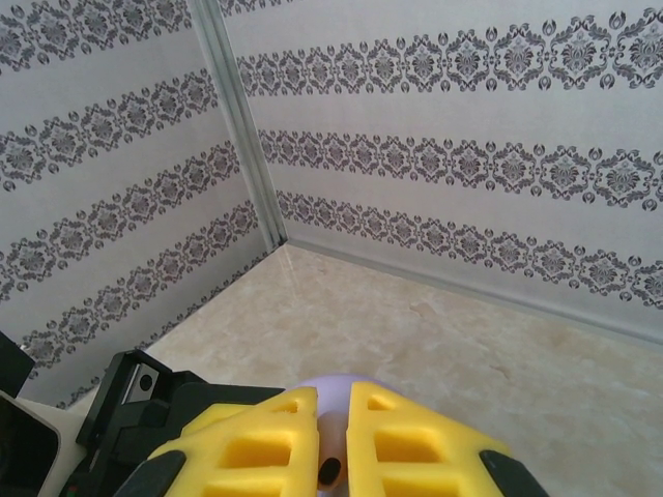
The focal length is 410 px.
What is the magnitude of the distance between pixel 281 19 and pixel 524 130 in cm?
40.6

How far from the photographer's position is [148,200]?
2.329 feet

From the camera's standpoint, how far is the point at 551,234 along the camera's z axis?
0.54 metres

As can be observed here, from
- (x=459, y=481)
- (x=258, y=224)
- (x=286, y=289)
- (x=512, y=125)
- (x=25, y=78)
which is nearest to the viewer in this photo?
(x=459, y=481)

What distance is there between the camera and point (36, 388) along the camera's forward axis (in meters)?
0.64

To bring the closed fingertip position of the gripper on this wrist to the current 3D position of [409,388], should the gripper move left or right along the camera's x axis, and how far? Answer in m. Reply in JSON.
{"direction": "right", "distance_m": 0.100}

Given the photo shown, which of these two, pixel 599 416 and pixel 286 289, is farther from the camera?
pixel 286 289

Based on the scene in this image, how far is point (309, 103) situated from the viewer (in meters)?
0.69

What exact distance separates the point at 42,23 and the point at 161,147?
0.737 ft

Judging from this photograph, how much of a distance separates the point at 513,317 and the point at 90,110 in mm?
699

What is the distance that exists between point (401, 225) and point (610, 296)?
320mm

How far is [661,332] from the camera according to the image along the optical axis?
51.5 cm

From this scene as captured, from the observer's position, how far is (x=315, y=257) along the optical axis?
825mm

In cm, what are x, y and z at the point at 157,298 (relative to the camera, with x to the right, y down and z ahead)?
(-32.7, 8.6, 76.5)

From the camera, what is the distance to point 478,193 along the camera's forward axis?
580 millimetres

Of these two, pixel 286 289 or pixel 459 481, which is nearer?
pixel 459 481

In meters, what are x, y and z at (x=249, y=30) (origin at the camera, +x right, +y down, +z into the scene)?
(-0.140, -0.377, 0.686)

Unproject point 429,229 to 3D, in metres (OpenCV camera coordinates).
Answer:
(0.161, -0.039, 0.671)

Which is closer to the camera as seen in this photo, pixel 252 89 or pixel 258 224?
pixel 252 89

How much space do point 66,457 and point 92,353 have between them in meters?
0.66

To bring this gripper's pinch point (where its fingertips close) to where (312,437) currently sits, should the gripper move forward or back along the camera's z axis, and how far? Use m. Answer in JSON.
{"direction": "back", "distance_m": 0.025}

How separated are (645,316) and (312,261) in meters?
0.54

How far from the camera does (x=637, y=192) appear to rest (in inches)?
17.84

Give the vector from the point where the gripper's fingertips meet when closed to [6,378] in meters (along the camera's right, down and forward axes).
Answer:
(-0.136, 0.017, 0.075)

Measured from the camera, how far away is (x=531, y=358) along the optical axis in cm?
52.2

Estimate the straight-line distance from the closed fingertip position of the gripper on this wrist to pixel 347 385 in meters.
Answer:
0.02

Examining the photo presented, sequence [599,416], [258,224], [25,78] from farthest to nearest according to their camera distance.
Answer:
[258,224] > [25,78] > [599,416]
